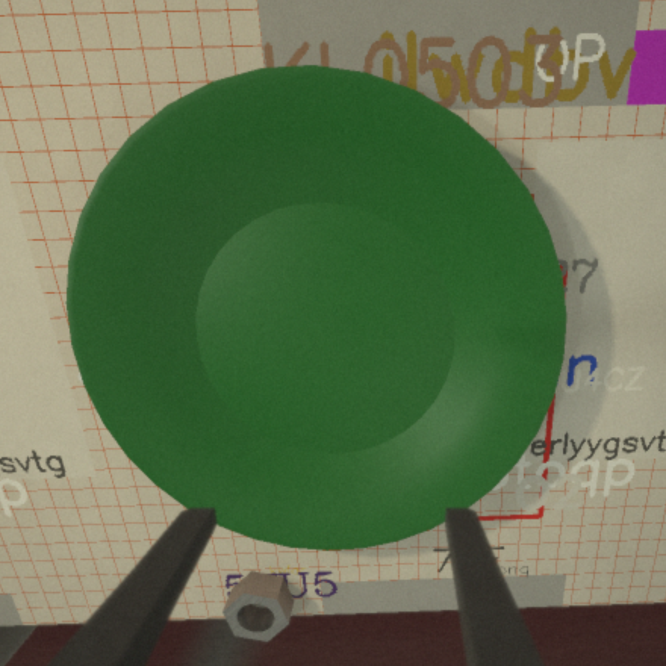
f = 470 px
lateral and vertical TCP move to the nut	7 centimetres left and 17 centimetres down
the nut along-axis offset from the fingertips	14 centimetres
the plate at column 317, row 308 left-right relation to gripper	left
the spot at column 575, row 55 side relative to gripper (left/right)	right
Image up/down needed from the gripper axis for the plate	up
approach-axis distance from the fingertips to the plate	14 centimetres
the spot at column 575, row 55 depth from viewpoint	19 centimetres
